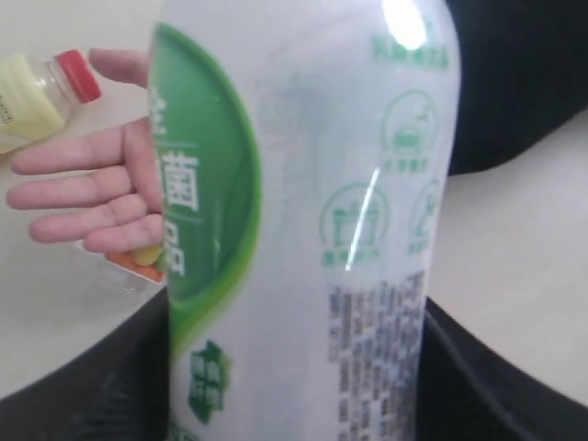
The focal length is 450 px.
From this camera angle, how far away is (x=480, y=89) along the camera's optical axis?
370 millimetres

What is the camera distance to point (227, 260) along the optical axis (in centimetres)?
7.4

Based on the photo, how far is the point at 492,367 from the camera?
0.081 meters

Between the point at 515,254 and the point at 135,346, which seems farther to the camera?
the point at 515,254

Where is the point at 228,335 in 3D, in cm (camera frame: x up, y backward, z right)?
(-2.2, -7.5, -1.1)

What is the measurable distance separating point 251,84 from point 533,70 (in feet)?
1.191

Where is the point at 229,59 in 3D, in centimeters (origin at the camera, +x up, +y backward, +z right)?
(2.2, -7.1, -1.0)

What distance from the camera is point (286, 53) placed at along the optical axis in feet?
0.228

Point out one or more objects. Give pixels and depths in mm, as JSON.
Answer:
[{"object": "white-green bottle", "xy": [302, 229], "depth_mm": 71}]

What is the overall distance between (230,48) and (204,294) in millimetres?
40

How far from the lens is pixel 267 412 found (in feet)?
0.243

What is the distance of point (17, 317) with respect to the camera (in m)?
0.343

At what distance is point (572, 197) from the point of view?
424mm

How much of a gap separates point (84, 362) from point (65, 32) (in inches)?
15.82

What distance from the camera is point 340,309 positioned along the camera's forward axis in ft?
0.240

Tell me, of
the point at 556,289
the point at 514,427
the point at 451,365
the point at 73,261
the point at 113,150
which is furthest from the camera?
the point at 556,289

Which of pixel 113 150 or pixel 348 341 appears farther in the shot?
pixel 113 150
